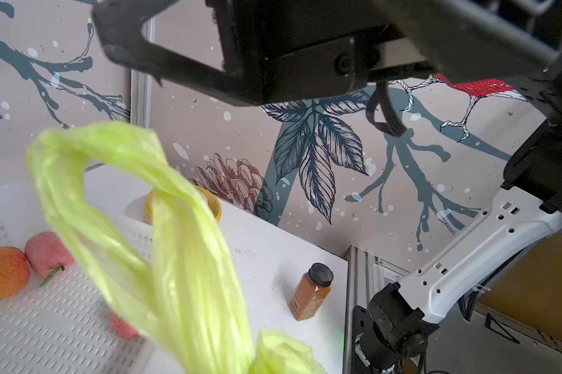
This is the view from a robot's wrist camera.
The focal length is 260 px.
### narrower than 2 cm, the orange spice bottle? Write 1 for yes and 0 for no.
0

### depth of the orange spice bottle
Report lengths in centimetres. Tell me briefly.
In this image, the depth of the orange spice bottle is roughly 45.3 cm.

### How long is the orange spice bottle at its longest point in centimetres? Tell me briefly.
The actual length of the orange spice bottle is close to 11.3 cm.

